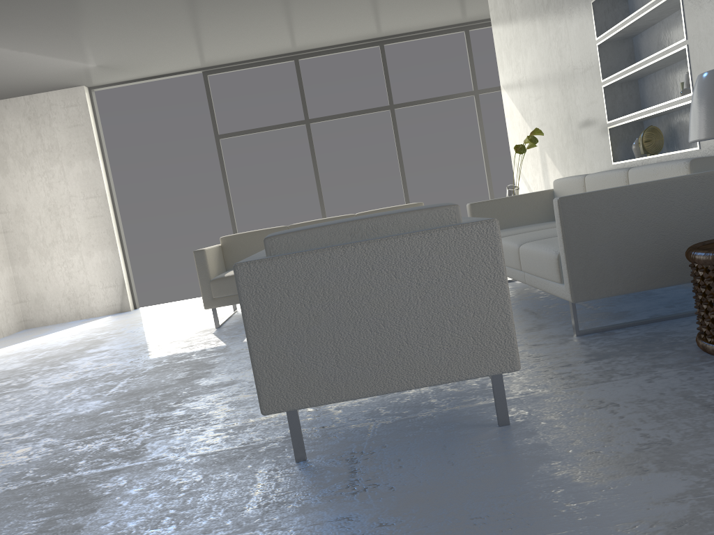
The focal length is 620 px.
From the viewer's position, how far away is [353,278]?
1.71m

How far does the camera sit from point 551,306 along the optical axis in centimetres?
328

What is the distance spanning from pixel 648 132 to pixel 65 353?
4.23 metres

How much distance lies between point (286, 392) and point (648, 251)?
5.40 feet

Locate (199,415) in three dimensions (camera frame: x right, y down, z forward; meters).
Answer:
(-0.61, 0.58, 2.41)

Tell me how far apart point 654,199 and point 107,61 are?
530 cm

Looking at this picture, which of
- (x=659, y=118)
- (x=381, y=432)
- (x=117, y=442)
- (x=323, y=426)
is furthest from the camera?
(x=659, y=118)

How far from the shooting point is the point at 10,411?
3.03m

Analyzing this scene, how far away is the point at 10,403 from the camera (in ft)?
10.5

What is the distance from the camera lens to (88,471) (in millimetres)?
1999

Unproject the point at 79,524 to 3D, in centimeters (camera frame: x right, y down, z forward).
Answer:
(-72, 67, 161)

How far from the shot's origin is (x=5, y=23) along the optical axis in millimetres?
4626

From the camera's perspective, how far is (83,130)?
22.0 ft

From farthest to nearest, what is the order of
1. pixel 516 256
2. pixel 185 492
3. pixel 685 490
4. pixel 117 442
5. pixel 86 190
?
pixel 86 190, pixel 516 256, pixel 117 442, pixel 185 492, pixel 685 490

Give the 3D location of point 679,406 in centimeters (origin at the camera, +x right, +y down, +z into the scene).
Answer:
(89, 38, 170)

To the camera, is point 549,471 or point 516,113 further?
point 516,113

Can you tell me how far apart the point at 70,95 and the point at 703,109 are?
6.45 metres

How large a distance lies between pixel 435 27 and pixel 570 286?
5046 mm

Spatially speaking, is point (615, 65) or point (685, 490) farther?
point (615, 65)

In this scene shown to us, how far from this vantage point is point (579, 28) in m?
3.97

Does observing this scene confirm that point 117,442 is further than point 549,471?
Yes

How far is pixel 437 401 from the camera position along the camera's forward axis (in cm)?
209

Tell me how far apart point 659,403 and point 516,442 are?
17.6 inches
